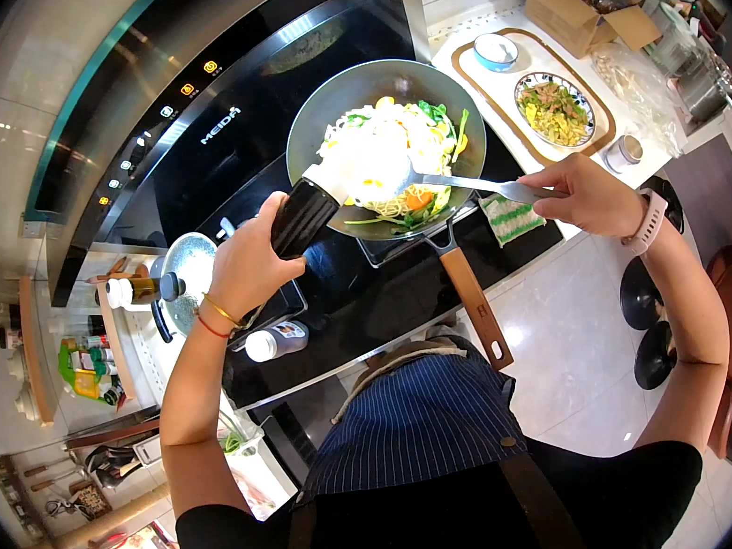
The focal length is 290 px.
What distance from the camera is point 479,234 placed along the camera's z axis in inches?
29.69

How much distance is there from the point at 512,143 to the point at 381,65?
1.002 feet

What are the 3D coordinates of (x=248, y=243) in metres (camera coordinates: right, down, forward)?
(-0.120, -0.032, 0.277)

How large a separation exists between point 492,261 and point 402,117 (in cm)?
48.2

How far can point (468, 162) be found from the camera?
0.413 m

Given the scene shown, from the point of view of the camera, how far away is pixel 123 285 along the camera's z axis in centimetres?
56.7

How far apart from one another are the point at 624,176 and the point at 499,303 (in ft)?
2.810

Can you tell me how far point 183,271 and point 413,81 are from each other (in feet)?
1.799

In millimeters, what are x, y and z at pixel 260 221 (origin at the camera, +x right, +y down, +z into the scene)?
(-113, -56, 292)

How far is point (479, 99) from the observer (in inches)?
20.06

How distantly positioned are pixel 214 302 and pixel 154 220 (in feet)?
2.330

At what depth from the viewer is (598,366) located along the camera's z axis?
3.329 feet

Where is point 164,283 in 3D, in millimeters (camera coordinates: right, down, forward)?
(-358, 18, 423)

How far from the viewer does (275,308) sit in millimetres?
591

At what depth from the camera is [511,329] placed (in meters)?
1.196

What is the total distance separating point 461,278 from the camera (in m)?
0.369

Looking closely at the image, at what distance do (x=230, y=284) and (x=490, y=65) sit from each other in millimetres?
664

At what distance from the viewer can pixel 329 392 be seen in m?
1.296
